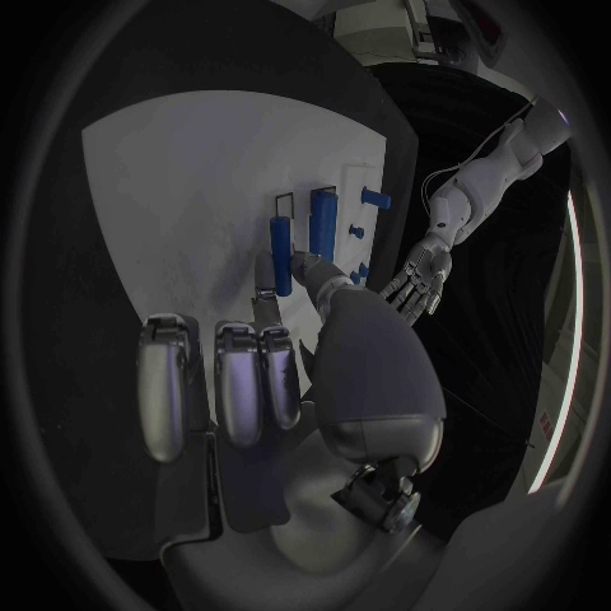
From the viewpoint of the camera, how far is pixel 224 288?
12.8cm

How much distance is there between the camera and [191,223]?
92mm

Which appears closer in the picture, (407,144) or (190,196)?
(190,196)

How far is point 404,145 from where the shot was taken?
32.7 cm

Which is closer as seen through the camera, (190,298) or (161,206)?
(161,206)

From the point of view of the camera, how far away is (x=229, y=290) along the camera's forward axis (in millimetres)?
133

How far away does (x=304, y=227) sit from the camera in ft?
0.502

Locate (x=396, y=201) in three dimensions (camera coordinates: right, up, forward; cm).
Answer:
(25.7, 22.1, 38.6)

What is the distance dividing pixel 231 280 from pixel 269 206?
0.058 meters

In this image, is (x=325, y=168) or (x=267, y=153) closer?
(x=267, y=153)

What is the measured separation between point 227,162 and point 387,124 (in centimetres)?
32.5

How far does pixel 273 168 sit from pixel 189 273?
91 millimetres

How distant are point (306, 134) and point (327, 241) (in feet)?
0.282

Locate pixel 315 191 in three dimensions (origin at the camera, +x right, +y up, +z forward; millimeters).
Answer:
(13, 81, 140)

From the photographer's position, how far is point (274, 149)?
4.52 inches

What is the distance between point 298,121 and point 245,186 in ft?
0.235

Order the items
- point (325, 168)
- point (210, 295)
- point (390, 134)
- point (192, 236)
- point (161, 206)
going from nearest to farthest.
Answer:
point (161, 206), point (192, 236), point (210, 295), point (325, 168), point (390, 134)

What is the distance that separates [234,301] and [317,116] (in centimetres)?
16.3

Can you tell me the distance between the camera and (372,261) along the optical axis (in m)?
0.371

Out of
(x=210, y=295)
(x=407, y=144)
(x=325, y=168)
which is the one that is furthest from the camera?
(x=407, y=144)

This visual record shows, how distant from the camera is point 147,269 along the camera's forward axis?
0.256 feet

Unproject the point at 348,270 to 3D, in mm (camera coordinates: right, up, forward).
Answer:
(80, 46, 281)

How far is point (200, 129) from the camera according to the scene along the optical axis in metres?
0.073
